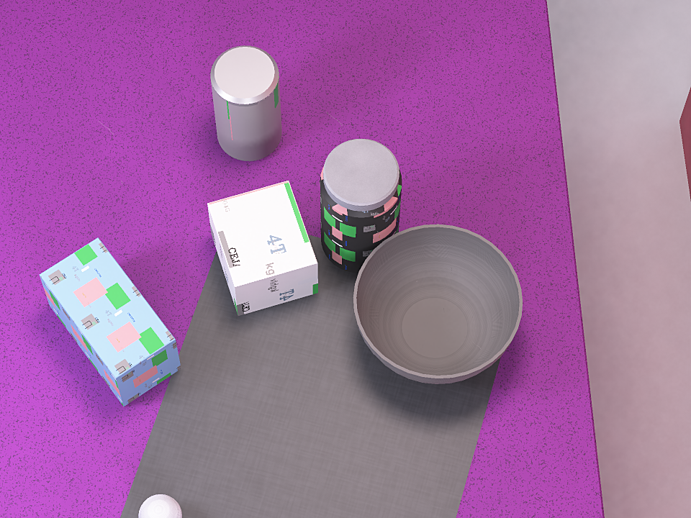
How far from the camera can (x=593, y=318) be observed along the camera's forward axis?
8.166 feet

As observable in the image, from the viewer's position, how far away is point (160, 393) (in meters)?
1.78

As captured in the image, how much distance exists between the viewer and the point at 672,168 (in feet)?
8.49

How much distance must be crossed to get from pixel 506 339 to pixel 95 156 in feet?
1.52

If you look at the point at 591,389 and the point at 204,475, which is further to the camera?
the point at 591,389

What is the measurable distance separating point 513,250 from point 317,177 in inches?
8.34

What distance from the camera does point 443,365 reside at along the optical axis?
1788 mm

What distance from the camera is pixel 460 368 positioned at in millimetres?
1778

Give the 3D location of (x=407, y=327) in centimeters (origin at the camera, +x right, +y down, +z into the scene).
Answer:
(6.0, 6.7, 180.8)

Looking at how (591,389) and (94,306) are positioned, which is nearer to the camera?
(94,306)

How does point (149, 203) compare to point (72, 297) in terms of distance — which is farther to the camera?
point (149, 203)

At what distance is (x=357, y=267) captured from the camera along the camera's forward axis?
1.82 metres

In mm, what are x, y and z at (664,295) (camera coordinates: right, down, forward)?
(428, 49, 2504)

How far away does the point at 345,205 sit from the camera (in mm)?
1713

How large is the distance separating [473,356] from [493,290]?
0.07 m

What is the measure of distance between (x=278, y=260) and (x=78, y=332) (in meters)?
0.20

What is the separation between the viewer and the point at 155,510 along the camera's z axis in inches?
66.53
